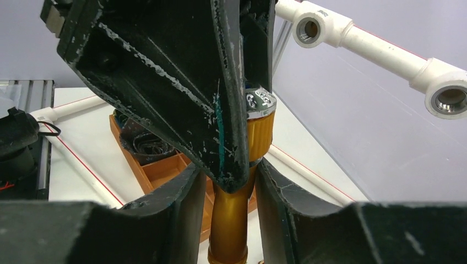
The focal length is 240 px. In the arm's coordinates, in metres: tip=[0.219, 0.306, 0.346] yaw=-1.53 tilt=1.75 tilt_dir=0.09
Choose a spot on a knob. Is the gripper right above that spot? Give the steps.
Knob: pixel (260, 103)
Where the gripper would land: below the picture
Offset right in the picture ~ -0.001 m
Offset up in the picture ~ -0.019 m (measured in the arm's xy plane; from this camera angle, the point appears above the landing spot)
Picture right, in the arm's axes = (cos(yaw), sin(yaw)) = (cos(-1.53), sin(-1.53)) = (0.041, -0.999)
Picture up, in the arm's axes = (-sin(yaw), cos(yaw)) = (0.999, 0.041)
Move = offset right * picture right + offset up * picture up = -0.001 * (0.041, -0.999) + (-0.019) * (0.999, 0.041) = (-0.019, 0.000) m
Target = tip + move = (0.219, 0.306) + (-0.019, 0.000) = (0.200, 0.306) m
Length of the move = sqrt((-0.019)**2 + 0.000**2) = 0.019 m
Lined up (within 0.02 m)? 0.019 < 0.02, so yes
